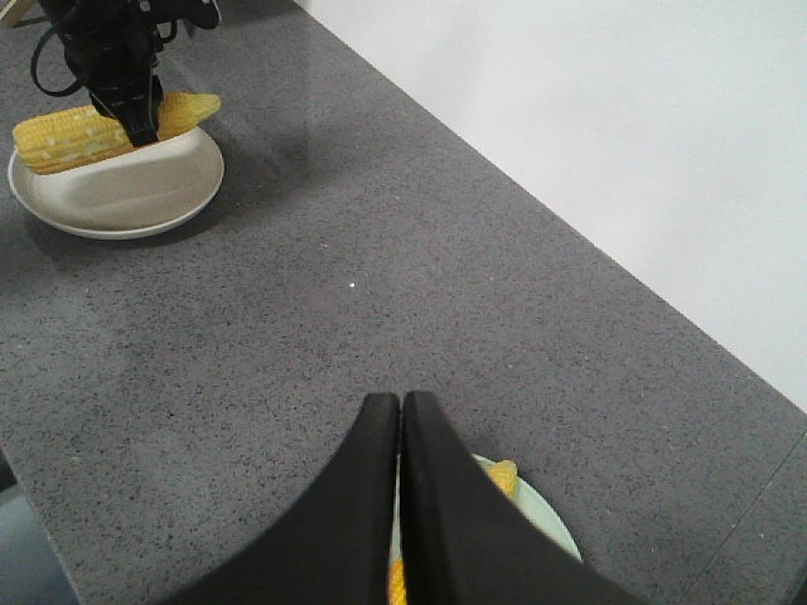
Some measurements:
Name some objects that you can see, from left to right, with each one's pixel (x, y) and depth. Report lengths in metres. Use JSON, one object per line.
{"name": "white plate", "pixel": [156, 188], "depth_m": 0.631}
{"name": "white plate", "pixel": [527, 499], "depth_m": 0.476}

